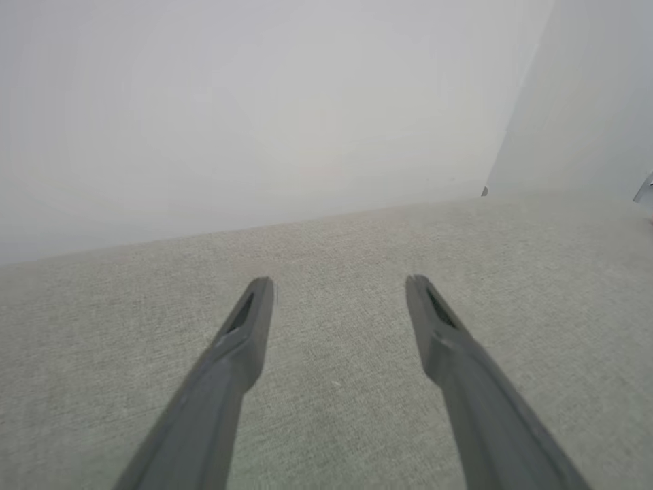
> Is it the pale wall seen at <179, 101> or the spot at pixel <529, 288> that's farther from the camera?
pale wall seen at <179, 101>
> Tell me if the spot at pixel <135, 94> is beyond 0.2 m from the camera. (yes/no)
yes
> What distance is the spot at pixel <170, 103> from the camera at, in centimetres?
36.2
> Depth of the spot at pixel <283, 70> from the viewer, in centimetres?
39.8
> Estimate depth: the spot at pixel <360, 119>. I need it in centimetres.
48.3
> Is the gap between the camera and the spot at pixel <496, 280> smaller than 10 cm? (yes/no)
no
